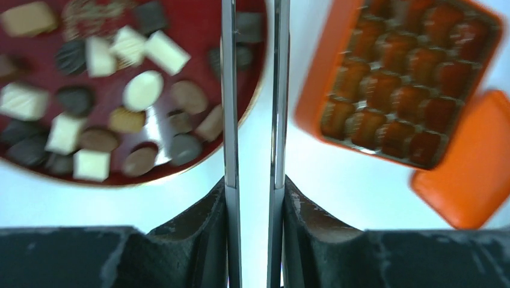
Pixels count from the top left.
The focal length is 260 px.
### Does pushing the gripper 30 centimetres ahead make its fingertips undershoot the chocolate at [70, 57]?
no

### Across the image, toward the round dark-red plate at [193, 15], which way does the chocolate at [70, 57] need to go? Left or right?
right

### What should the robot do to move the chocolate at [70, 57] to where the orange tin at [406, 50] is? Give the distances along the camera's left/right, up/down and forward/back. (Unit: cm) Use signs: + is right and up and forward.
(+33.0, +3.0, +6.7)

